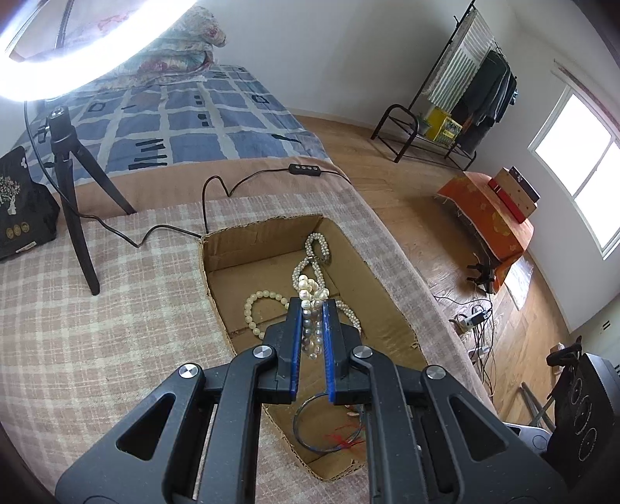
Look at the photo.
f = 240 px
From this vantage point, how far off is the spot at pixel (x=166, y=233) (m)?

about 0.272 metres

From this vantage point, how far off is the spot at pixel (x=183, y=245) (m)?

about 0.273 metres

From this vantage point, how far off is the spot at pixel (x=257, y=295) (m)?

about 0.258 metres

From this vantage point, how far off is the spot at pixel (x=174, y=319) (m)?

about 0.215 metres

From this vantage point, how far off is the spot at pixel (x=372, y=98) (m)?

about 1.661 metres

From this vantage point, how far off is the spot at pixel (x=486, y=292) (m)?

about 1.048 metres

